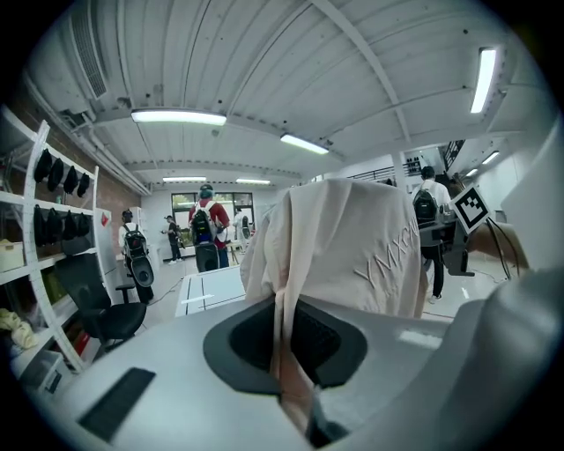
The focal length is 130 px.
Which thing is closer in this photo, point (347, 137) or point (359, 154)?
point (347, 137)

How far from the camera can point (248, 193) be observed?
4.764m

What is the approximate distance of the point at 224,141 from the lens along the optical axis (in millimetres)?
2431

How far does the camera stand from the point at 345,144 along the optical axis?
2889mm

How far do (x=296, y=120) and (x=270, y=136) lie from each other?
0.550 meters

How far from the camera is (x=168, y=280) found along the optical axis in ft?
8.037

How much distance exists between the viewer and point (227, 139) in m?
2.384

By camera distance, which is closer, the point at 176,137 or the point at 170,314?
the point at 170,314

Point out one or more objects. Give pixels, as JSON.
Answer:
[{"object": "sweatshirt", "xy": [344, 246]}]

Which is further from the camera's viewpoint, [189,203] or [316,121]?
[189,203]

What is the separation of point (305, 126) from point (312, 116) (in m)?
0.290

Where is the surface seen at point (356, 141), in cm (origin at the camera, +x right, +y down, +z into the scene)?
(184.0, -208.8, 267.9)

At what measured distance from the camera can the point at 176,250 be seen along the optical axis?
12.907 feet

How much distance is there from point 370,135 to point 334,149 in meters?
1.000

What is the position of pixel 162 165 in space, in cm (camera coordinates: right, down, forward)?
(-306.3, -159.3, 258.9)

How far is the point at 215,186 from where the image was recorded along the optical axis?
4205mm

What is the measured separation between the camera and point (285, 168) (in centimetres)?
441.8

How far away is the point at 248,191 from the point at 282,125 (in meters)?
2.922
